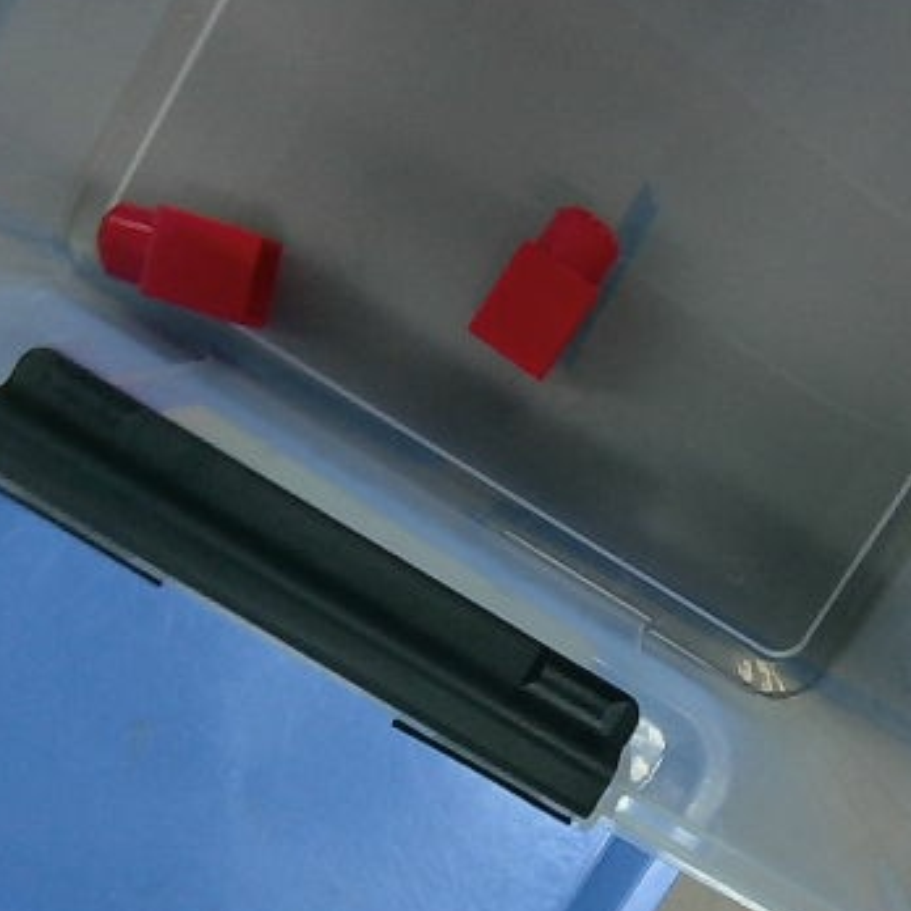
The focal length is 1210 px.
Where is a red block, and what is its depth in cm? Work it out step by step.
Location: (548, 289)
Opposite edges: (504, 354), (596, 217)
Apparent span = √((596 - 504)² + (354 - 217)²) = 165 px
Real span ≈ 5.9 cm
Depth = focal length · real span / apparent span = 1210 · 5.9 / 165 = 43.3 cm
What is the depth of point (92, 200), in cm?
44.0
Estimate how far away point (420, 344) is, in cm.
45.1
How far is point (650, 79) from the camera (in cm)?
43.6
